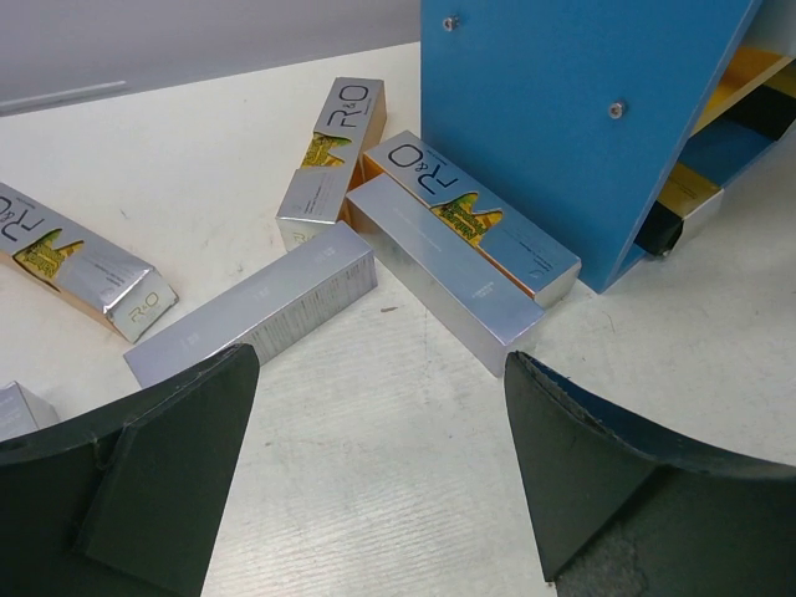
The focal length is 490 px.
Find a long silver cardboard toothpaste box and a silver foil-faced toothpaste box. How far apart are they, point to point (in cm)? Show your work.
Long silver cardboard toothpaste box: at (280, 304), depth ≈ 31.2 cm
Silver foil-faced toothpaste box: at (103, 280), depth ≈ 33.0 cm
Gap across the image ≈ 12.6 cm
Depth gap = 33.0 − 31.2 = 1.8 cm
Distance = √(gap across the image² + depth gap²) = √(12.6² + 1.8²) = 12.7 cm
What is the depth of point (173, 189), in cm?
44.0
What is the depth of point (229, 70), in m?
0.583
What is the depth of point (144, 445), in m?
0.085
